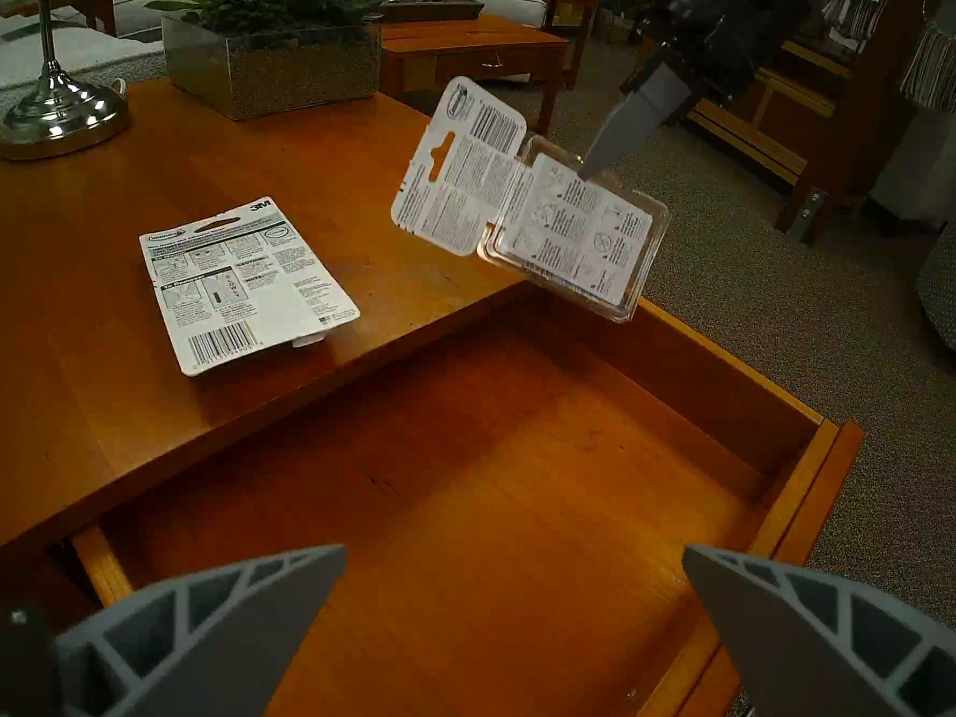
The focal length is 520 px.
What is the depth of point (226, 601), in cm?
7.6
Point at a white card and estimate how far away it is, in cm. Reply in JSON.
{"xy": [241, 286], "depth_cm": 30.1}
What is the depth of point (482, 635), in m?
0.317
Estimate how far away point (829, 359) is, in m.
1.556
